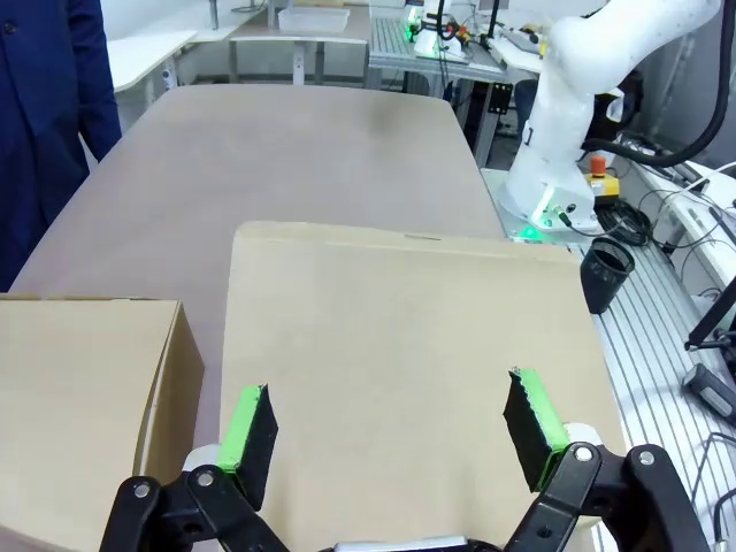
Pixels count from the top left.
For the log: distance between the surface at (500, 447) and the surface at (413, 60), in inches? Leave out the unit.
61.8
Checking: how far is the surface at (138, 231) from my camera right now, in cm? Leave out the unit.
47.9
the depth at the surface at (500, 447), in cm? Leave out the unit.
22.8
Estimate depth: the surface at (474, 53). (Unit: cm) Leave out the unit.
146.6
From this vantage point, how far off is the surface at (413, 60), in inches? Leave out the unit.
57.6
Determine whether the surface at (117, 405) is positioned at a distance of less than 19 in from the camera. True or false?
True
